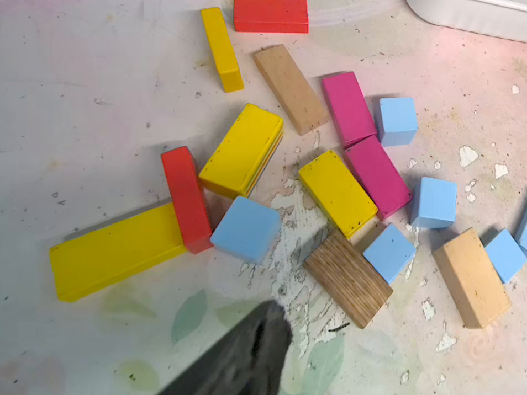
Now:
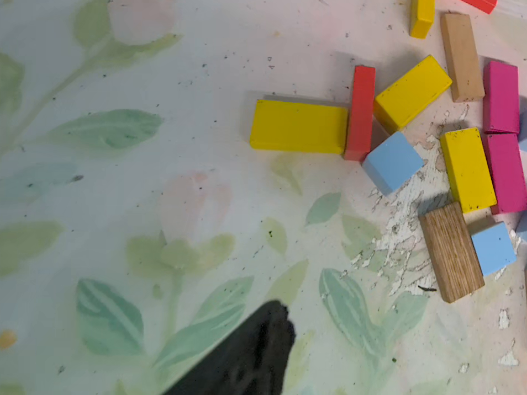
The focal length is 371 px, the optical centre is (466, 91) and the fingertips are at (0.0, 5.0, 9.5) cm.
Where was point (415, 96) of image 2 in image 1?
[247, 151]
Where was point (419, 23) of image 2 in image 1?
[225, 77]
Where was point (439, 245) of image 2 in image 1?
[332, 280]
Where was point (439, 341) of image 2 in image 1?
[370, 368]
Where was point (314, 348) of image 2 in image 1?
out of view
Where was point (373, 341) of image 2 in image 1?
out of view
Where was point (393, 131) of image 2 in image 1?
[234, 197]
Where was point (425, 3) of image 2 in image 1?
[223, 55]
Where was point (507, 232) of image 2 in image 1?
[400, 230]
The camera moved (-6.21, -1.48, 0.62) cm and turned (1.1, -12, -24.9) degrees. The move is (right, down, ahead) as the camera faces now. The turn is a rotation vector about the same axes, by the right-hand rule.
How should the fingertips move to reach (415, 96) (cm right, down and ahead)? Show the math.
Match in image 1: (247, 151)
Lens distortion: small
With the camera's turn undone = (247, 151) rotated by (-1.1, 12, 24.9) degrees = (334, 79)
Shift in x = 334 - 415 = -81 px
Pixels from centre = 334 - 466 = -132 px
Depth = (focal length * move right - pixels from centre * move ahead) / shift = (371 * (-6.21) - (-132) * 0.62) / (-81) = (-2303.91 - (-81.84)) / (-81) = -2222.07 / (-81) = 27.4 cm
Right of the camera = (x - centre x) * depth / focal length = (415 - 466) * 27.4 / 371 = -3.8 cm
Down from the camera = (y - centre y) * depth / focal length = (96 - 91) * 27.4 / 371 = 0.4 cm
From the fingertips = (right, down, depth) - fingertips = (-3.8, 0.4, 27.4) - (0.0, 5.0, 9.5) = (-3.8, -4.6, 17.9) cm
Between the fingers? no
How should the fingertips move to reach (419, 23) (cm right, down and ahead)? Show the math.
Match in image 1: (225, 77)
Lens distortion: small
With the camera's turn undone = (225, 77) rotated by (-1.1, 12, 24.9) degrees = (345, 10)
Shift in x = 345 - 419 = -74 px
Pixels from centre = 345 - 466 = -121 px
Depth = (focal length * move right - pixels from centre * move ahead) / shift = (371 * (-6.21) - (-121) * 0.62) / (-74) = (-2303.91 - (-75.02)) / (-74) = -2228.89 / (-74) = 30.1 cm
Right of the camera ~ -3.8 cm
Down from the camera ~ -5.2 cm
From the fingertips = (right, down, depth) - fingertips = (-3.8, -5.2, 30.1) - (0.0, 5.0, 9.5) = (-3.8, -10.2, 20.6) cm
Between the fingers? no
